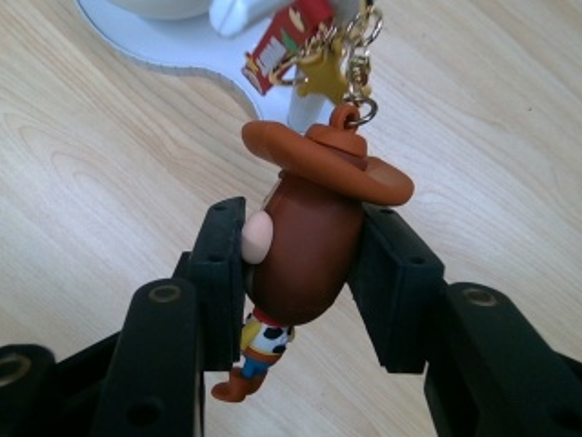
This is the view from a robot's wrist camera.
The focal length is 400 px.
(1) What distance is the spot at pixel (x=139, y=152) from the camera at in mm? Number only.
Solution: 276
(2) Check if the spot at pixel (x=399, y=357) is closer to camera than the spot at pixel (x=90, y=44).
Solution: yes
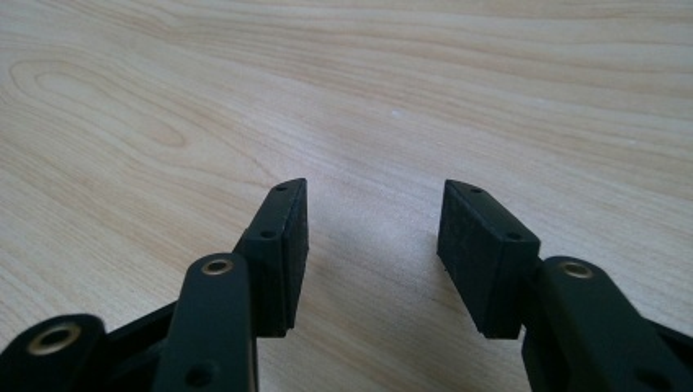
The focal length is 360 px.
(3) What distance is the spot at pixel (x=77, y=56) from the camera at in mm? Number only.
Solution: 183
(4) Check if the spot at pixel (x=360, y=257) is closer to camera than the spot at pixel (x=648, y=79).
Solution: yes
